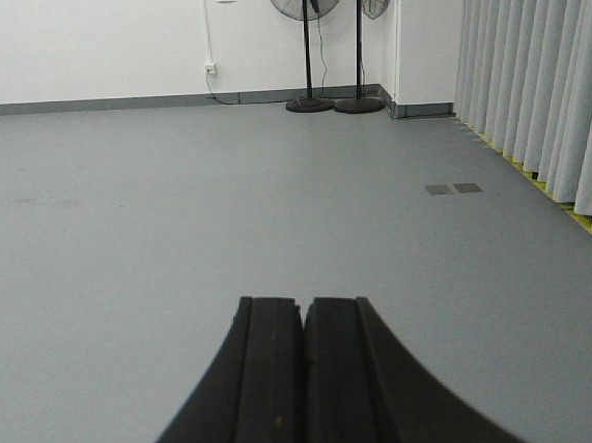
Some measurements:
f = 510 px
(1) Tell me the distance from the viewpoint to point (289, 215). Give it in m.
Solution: 2.29 metres.
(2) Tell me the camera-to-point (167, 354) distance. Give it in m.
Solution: 1.52 metres.
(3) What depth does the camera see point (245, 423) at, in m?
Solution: 0.09 metres.
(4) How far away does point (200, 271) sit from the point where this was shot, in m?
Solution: 1.91 metres.
